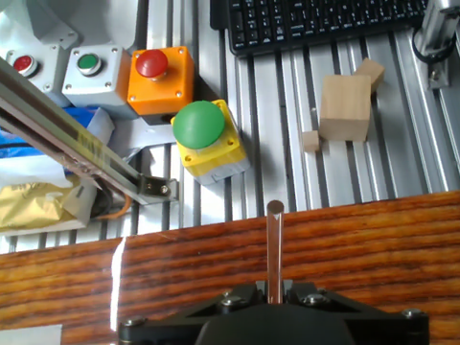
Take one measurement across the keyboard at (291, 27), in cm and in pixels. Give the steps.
Real size ≈ 24.5 cm
Edge pixels: (228, 27), (407, 27)
Apparent size = 407 - 228 = 179 px
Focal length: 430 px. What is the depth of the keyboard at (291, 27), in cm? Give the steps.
Distance = focal length · real size / apparent size = 430 · 24.5 / 179 = 58.9 cm
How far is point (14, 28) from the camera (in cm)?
65.0
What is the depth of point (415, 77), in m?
0.57
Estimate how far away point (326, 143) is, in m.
0.55
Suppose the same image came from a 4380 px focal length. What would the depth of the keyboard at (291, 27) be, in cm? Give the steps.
Distance = focal length · real size / apparent size = 4380 · 24.5 / 179 = 599.5 cm
